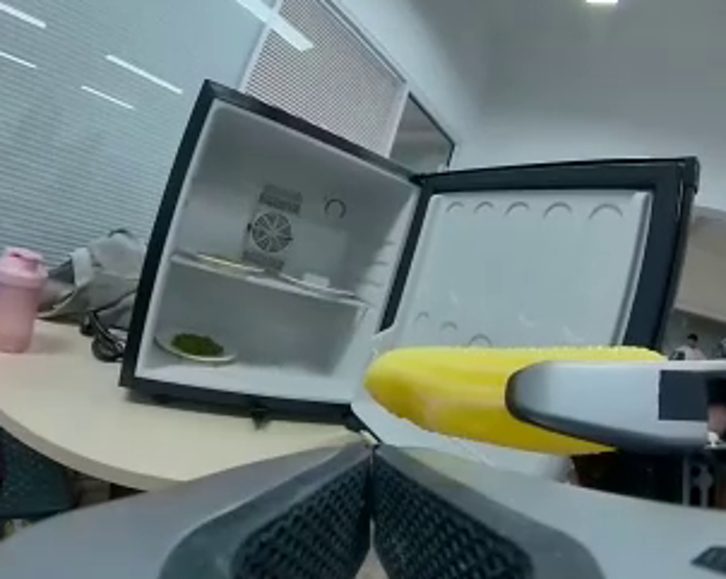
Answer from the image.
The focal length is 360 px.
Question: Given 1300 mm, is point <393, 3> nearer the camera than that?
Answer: no

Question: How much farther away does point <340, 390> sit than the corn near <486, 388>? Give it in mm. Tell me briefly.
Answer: Approximately 507 mm.

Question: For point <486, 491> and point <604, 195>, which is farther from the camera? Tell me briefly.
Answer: Point <604, 195>, by depth.

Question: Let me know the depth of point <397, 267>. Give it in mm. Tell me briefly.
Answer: Looks like 611 mm.

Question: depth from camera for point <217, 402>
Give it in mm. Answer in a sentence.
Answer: I'd estimate 536 mm.

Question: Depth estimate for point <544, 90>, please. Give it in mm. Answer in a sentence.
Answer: The depth is 2517 mm.

